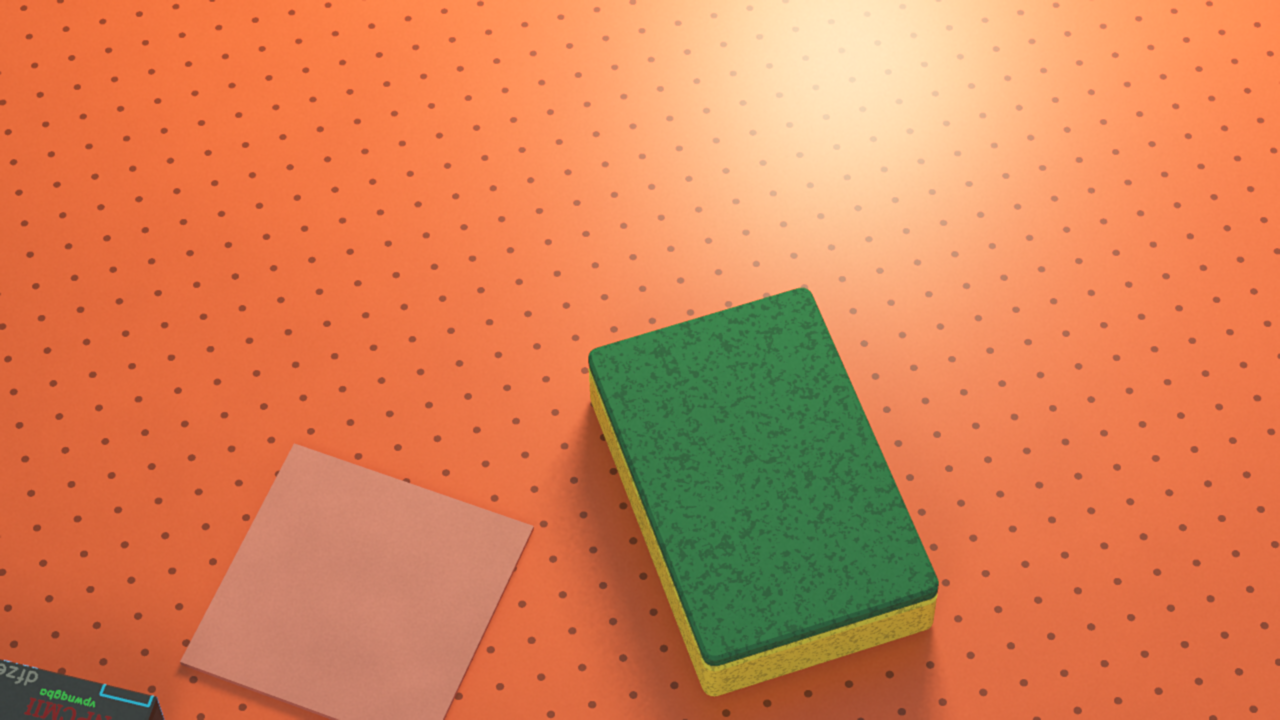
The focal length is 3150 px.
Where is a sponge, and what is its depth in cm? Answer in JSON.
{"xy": [761, 491], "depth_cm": 91.8}
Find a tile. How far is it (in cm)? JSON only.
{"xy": [357, 593], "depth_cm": 93.0}
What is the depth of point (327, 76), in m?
1.032
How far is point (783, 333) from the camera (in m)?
0.947
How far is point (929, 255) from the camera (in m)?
0.992
